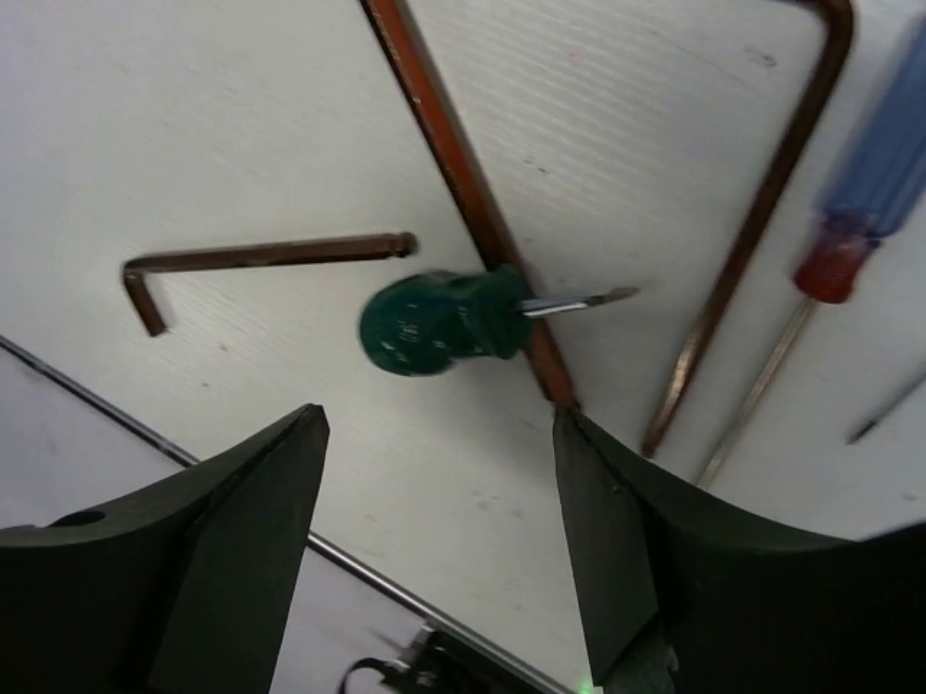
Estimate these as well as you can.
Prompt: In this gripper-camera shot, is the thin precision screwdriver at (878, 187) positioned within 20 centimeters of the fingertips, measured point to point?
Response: yes

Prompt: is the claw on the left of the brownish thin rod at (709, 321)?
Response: yes

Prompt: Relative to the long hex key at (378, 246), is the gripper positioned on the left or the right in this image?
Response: right

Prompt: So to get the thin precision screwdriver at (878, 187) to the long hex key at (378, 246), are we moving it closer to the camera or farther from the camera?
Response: farther

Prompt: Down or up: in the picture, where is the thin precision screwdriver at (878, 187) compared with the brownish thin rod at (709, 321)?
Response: up

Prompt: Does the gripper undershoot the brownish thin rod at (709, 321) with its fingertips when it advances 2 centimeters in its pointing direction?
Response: yes

